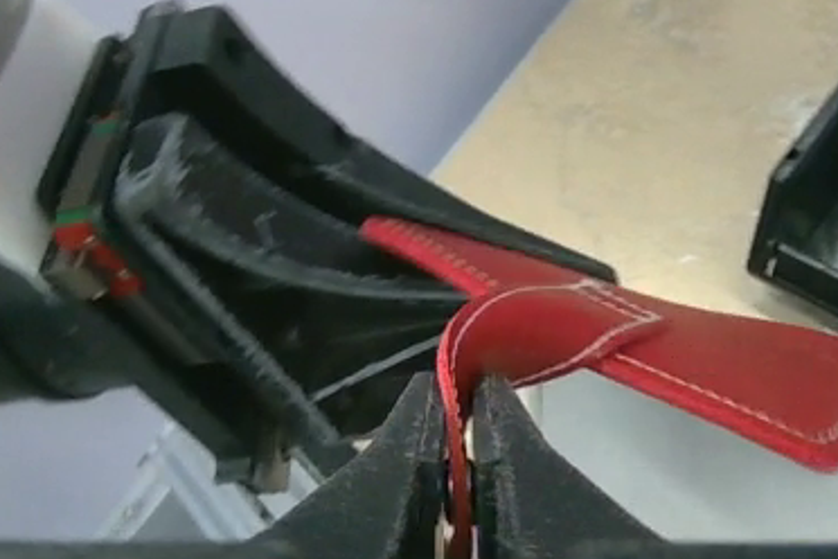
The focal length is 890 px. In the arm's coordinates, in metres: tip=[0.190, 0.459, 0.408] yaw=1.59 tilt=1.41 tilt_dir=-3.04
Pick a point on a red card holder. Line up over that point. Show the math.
Red card holder: pixel (701, 359)
Spot straight below the gripper: (460, 392)
Error right in the image ~ 0.037 m
Error up in the image ~ 0.006 m
Image right, in the arm's axes = (cos(yaw), sin(yaw)) = (cos(1.59), sin(1.59)) = (-0.019, 1.000)
Image up, in the arm's axes = (-sin(yaw), cos(yaw)) = (-1.000, -0.019)
Move = error right * image right + error up * image up = 0.037 * (-0.019, 1.000) + 0.006 * (-1.000, -0.019) = (-0.007, 0.037) m
New position = tip + move = (0.190, 0.459) + (-0.007, 0.037) = (0.183, 0.496) m
Length of the move = sqrt((-0.007)**2 + 0.037**2) = 0.038 m
Already lined up (within 0.02 m)? 0.038 >= 0.02, so no
